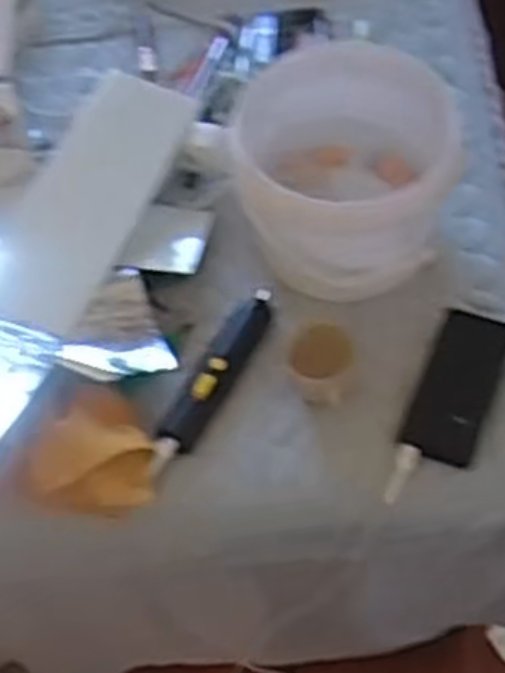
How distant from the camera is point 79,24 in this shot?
1.217 meters

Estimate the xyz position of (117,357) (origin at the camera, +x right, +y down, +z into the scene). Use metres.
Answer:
(-0.116, 0.018, 0.920)

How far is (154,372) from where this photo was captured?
0.927 m

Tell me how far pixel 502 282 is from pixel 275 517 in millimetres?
328

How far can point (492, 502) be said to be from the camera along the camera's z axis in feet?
3.022

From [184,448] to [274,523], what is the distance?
0.351ft

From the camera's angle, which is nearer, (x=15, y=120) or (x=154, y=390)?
(x=154, y=390)

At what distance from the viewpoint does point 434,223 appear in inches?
38.59

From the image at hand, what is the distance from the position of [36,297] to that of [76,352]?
4.45 inches

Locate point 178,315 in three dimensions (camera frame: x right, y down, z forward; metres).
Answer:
(-0.070, -0.020, 1.026)

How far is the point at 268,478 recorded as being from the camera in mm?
908

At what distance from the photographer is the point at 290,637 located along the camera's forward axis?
1.018 m

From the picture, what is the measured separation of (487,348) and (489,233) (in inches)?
5.41

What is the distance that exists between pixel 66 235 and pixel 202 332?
158 millimetres

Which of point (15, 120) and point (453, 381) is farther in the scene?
point (15, 120)

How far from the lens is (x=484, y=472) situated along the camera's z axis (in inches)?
36.05

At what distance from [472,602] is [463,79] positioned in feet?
1.759

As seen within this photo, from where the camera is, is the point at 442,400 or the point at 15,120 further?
the point at 15,120

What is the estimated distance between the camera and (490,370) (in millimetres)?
945

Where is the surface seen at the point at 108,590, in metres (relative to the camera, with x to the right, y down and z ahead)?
(-0.135, 0.238, 1.004)

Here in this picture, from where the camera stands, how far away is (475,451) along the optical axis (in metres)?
0.914
